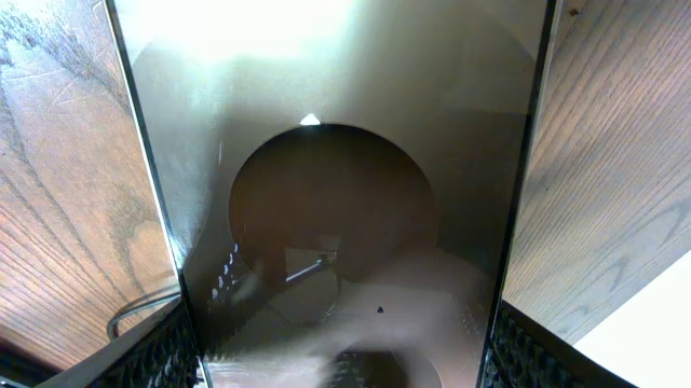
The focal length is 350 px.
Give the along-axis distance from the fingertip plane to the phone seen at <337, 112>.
Approx. 0.6 centimetres.
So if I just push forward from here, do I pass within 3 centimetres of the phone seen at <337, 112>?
No
